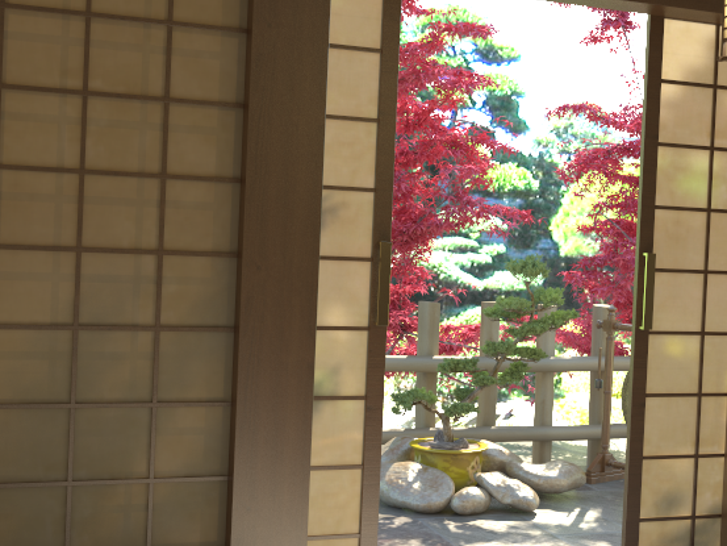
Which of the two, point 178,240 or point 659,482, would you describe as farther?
point 659,482

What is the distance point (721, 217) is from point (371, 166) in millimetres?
1498

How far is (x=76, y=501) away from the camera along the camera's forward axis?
3.86 m

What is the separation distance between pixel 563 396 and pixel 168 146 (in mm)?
7759

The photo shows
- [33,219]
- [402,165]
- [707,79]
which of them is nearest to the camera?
[33,219]

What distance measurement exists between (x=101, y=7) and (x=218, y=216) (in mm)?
762

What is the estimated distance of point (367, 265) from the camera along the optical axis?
421 cm

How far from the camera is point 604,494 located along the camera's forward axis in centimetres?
656

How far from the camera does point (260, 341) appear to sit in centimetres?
391

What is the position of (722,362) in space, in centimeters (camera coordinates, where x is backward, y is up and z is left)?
(-467, -37, -147)

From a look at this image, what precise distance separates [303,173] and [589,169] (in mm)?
6277

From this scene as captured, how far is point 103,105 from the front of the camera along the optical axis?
3821mm

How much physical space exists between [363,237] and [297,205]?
1.21 feet

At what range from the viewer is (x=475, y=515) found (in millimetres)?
5982

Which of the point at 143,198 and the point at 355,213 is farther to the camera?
the point at 355,213

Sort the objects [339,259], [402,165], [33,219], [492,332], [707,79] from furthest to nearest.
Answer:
[402,165]
[492,332]
[707,79]
[339,259]
[33,219]

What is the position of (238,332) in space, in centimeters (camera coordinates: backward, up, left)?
(-390, -19, 41)

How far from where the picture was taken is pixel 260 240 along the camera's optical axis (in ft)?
12.8

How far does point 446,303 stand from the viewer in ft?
35.7

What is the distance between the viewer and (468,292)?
1091 centimetres

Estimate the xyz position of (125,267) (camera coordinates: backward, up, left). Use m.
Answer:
(-3.87, 0.02, 0.77)

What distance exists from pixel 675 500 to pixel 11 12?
306 centimetres

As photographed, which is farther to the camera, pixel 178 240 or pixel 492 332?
pixel 492 332
